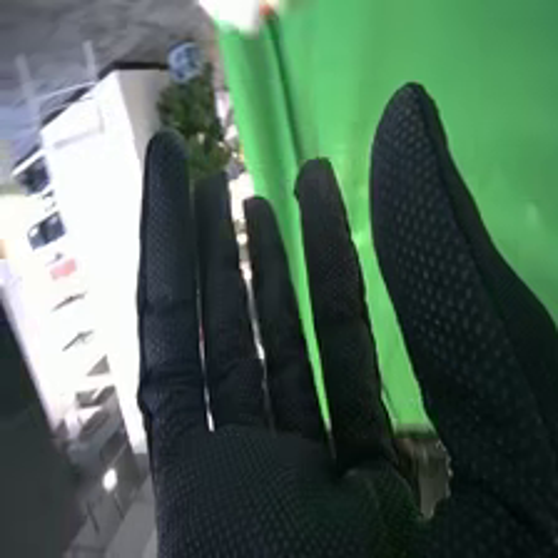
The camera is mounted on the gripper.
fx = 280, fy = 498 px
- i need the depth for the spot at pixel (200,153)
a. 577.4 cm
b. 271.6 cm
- b
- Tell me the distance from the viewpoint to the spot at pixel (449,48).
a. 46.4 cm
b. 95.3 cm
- b
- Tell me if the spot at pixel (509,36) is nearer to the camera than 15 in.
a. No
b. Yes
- a
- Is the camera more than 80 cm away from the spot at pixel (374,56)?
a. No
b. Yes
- b
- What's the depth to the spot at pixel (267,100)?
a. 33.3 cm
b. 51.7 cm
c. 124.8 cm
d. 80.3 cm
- c
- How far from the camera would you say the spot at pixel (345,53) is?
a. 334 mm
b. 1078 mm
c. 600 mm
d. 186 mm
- b
